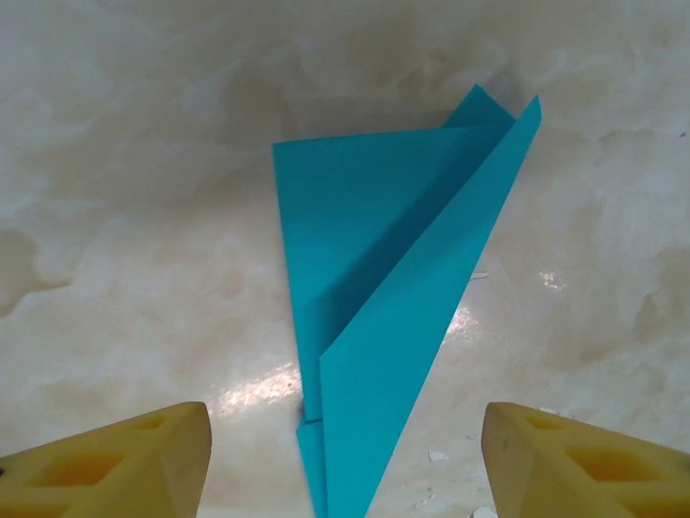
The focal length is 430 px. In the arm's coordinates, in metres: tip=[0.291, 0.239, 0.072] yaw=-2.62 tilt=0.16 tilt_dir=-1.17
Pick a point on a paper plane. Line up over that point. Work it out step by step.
Paper plane: pixel (388, 302)
Spot straight below the gripper: (343, 333)
Gap right in the picture: about 0.015 m
Gap up in the picture: about 0.009 m
Picture right, in the arm's axes = (cos(yaw), sin(yaw)) = (cos(-2.62), sin(-2.62)) = (-0.867, -0.498)
Picture up, in the arm's axes = (-sin(yaw), cos(yaw)) = (0.498, -0.867)
Move = gap right * picture right + gap up * picture up = 0.015 * (-0.867, -0.498) + 0.009 * (0.498, -0.867) = (-0.009, -0.015) m
Target = tip + move = (0.291, 0.239) + (-0.009, -0.015) = (0.282, 0.224) m
Length of the move = sqrt((-0.009)^2 + (-0.015)^2) = 0.017 m
Lined up to begin with (within 0.02 m)? 0.017 < 0.02, so yes
